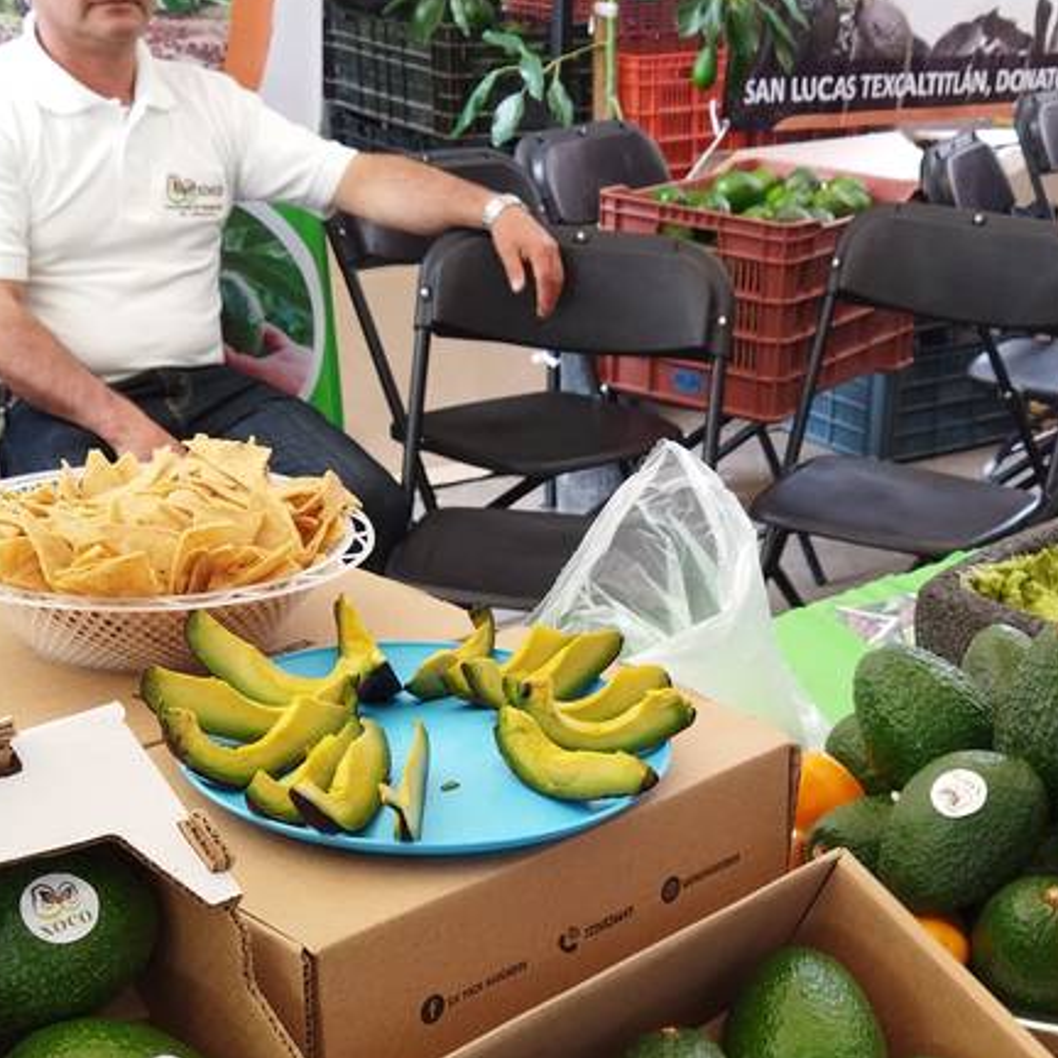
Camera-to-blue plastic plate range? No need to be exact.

4 ft.

